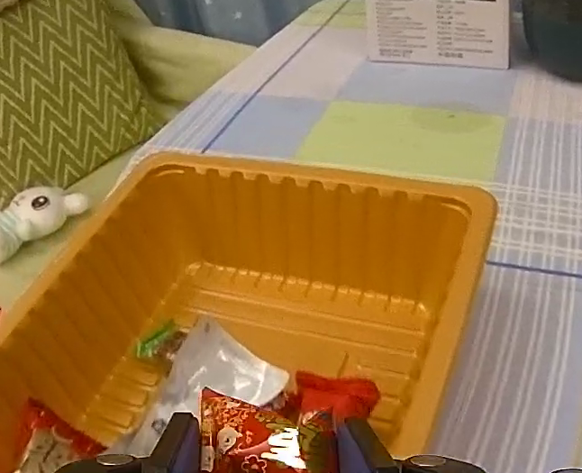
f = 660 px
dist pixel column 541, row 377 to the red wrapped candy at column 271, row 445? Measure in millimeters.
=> 231 millimeters
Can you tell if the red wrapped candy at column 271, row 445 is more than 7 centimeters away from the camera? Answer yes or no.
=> yes
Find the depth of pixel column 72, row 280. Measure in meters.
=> 0.347 meters
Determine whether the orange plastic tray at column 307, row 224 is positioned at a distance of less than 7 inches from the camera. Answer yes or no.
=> no
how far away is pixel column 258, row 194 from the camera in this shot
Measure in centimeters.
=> 39.2 centimeters
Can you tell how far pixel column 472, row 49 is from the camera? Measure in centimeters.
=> 58.7 centimeters
